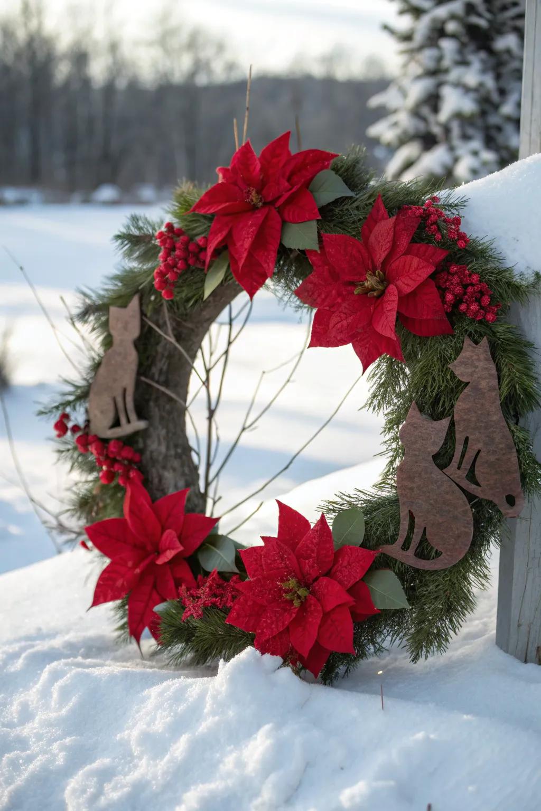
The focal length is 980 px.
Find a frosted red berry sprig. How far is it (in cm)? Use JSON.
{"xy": [103, 452], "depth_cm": 113.6}
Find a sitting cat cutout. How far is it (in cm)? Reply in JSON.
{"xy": [484, 433], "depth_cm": 90.0}
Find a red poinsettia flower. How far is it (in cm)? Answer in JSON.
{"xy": [302, 592], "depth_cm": 93.3}
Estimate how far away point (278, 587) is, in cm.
94.4
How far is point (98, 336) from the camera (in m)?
1.165
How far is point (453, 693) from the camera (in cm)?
93.2
